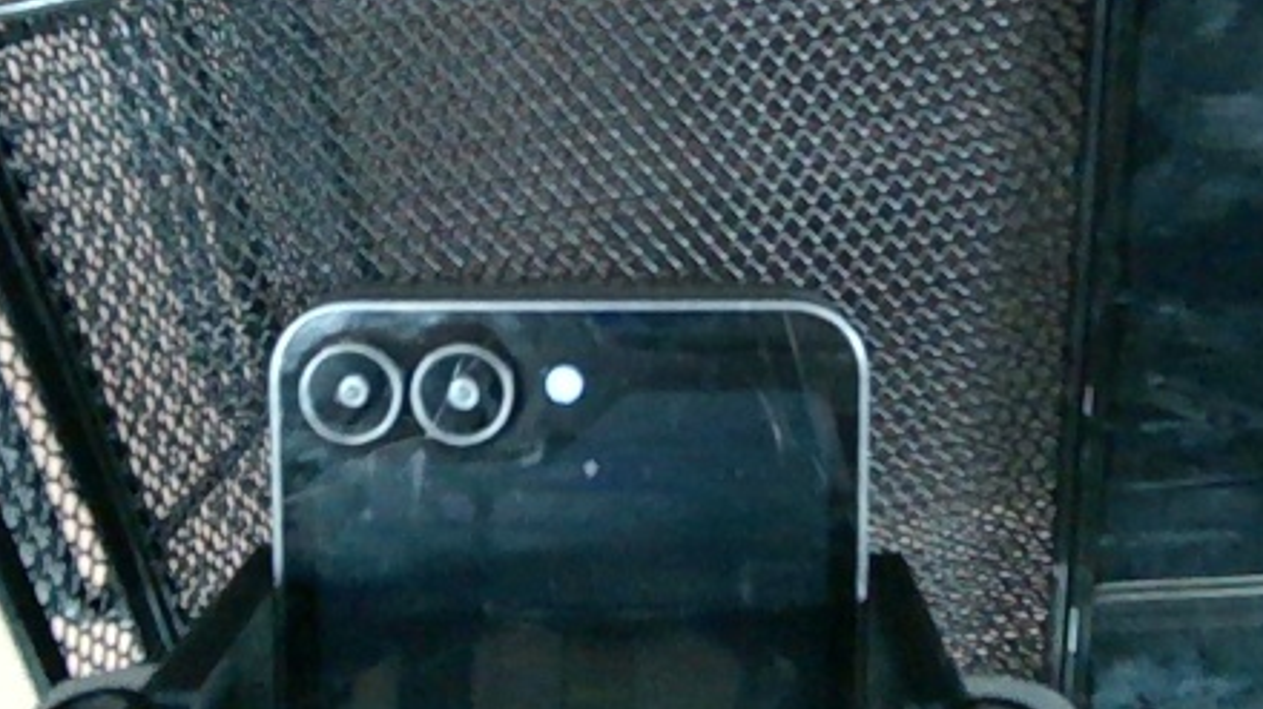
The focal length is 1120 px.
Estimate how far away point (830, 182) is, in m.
0.28
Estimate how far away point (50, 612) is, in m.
0.16
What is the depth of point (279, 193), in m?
0.25
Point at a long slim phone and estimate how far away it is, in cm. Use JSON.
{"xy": [569, 543], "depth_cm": 14.0}
